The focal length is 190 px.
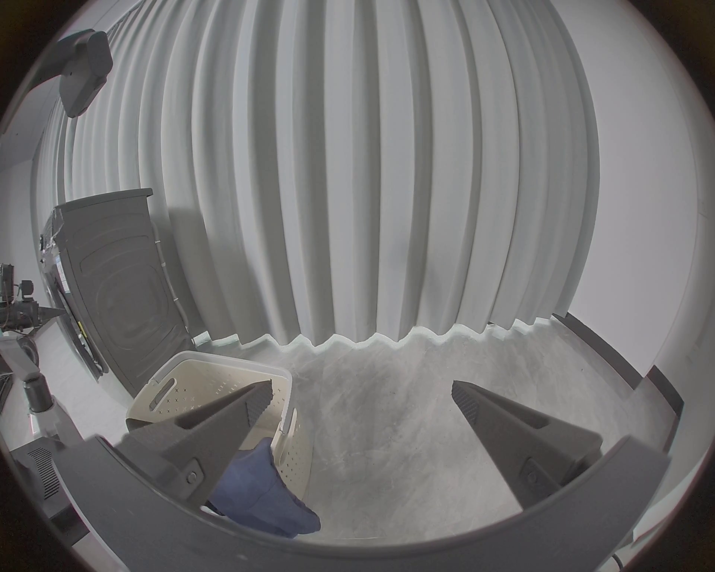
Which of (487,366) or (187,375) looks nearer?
(187,375)

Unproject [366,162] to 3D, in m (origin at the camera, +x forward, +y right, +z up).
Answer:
(0.620, 0.033, 0.437)

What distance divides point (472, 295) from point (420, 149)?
27.92 inches

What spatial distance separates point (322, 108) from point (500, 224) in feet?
2.821

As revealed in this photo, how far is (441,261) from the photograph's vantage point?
0.805 meters

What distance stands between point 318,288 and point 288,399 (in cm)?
54.2

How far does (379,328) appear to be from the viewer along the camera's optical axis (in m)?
0.955

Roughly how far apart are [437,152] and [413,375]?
0.912m

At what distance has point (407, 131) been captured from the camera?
1.832 ft

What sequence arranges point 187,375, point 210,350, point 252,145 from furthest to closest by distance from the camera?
point 210,350 → point 252,145 → point 187,375

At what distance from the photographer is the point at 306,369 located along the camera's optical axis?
0.810 m

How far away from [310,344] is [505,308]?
1073mm

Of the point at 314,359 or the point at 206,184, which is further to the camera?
the point at 314,359

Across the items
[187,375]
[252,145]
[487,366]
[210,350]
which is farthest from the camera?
[210,350]

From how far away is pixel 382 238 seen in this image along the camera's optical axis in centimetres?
77.4

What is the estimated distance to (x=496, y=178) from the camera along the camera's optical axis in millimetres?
638

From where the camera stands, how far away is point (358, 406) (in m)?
0.645

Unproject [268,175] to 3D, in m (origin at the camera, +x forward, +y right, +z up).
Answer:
(0.629, -0.335, 0.414)

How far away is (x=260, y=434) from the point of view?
505mm

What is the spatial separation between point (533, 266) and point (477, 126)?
28.41 inches

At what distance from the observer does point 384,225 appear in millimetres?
749

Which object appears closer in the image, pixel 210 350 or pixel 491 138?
pixel 491 138

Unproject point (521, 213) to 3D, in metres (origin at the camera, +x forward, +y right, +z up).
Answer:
(0.699, 0.757, 0.334)
